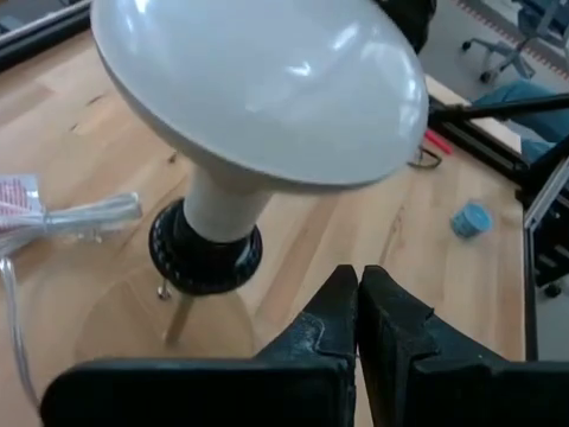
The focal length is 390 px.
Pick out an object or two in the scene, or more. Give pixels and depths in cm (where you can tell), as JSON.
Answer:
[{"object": "lightbulb", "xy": [262, 82]}, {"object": "black socket", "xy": [205, 242], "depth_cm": 17.2}, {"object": "bagged cord", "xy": [49, 220]}]

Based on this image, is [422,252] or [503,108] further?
[503,108]

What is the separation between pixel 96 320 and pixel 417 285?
35.9 cm

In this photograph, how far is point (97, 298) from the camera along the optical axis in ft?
1.17

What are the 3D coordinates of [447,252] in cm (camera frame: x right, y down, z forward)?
(23.5, 5.6, 53.1)

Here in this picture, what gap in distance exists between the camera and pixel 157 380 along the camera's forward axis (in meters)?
0.04

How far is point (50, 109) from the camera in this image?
1.477ft

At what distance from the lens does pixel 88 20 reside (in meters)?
0.53

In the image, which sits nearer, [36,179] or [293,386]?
[293,386]

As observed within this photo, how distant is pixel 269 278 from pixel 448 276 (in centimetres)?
25.6

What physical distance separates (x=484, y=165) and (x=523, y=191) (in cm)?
8.7

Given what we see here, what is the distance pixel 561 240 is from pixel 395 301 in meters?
0.84

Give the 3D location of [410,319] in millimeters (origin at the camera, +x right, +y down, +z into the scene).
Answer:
(23, 20, 69)

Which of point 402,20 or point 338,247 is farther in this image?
point 402,20

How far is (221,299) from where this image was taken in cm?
39.0

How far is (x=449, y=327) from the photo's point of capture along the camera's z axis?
0.218 ft

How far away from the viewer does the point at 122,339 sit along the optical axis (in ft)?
1.13

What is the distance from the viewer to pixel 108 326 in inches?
13.61
